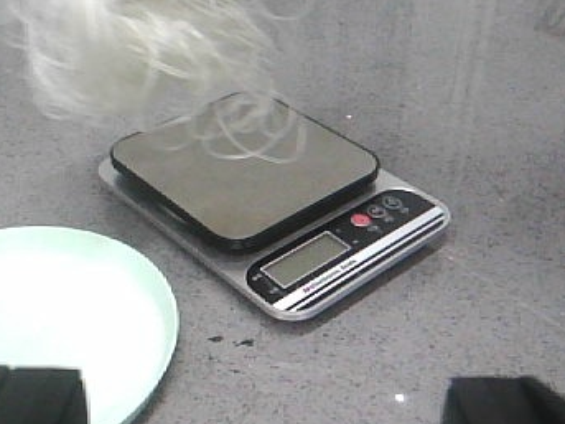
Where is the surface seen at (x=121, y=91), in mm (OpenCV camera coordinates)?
(-77, -57, 387)

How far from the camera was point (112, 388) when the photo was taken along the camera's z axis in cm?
40.3

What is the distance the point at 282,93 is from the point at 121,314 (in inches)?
11.74

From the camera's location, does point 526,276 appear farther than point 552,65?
No

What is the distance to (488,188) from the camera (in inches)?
22.32

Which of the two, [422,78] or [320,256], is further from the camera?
[422,78]

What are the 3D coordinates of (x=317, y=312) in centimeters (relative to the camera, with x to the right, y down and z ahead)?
(1.9, 5.5, 44.0)

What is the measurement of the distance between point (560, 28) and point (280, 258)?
1.518 feet

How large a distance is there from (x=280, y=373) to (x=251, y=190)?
4.93 inches

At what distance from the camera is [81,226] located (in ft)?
1.727

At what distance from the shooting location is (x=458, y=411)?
104 millimetres

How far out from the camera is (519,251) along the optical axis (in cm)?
51.1

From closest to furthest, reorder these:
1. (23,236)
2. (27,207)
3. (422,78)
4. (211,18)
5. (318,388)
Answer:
(211,18) → (318,388) → (23,236) → (27,207) → (422,78)

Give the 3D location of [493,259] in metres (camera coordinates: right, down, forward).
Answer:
(0.131, 0.030, 0.505)

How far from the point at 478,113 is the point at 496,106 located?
0.063ft

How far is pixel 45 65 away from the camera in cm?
38.4

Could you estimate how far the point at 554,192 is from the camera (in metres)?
0.565

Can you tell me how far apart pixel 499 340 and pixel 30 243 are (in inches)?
11.03

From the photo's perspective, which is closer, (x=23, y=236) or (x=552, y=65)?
(x=23, y=236)

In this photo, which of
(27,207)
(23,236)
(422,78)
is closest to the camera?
(23,236)

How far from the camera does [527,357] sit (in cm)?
43.8

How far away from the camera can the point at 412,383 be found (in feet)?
1.380

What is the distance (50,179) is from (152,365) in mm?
215
